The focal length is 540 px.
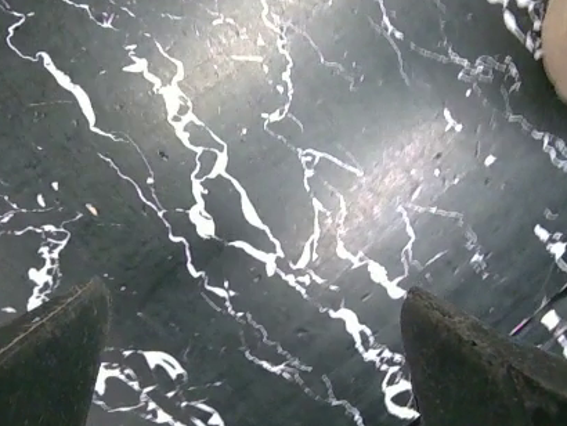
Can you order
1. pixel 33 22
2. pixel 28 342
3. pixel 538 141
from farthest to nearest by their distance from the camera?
pixel 538 141, pixel 33 22, pixel 28 342

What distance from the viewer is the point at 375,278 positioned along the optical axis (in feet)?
1.090

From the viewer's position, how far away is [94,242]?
307 mm

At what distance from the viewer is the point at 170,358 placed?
31.9cm

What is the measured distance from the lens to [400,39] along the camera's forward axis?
0.321 metres

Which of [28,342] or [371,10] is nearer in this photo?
[28,342]

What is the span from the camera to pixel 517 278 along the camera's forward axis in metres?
0.345

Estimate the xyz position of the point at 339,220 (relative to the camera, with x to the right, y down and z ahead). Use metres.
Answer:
(0.033, 0.005, 0.326)

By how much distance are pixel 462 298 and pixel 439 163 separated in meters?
0.085

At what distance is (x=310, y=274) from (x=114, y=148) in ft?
0.445

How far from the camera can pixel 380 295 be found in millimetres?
334

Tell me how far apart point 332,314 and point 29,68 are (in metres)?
0.224

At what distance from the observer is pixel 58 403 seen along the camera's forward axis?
0.112 m

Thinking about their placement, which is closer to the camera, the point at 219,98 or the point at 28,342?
the point at 28,342

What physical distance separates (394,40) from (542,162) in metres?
0.119

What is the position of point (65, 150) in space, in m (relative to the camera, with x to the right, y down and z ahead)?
(-0.122, -0.035, 0.300)

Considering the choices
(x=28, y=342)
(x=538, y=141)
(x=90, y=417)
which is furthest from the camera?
(x=538, y=141)

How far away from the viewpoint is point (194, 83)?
0.307 m

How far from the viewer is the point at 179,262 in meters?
0.314

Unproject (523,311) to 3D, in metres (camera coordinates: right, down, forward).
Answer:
(0.152, 0.063, 0.348)

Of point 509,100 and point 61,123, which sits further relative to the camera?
point 509,100

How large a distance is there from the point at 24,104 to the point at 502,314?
31.3cm

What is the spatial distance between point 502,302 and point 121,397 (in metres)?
0.243
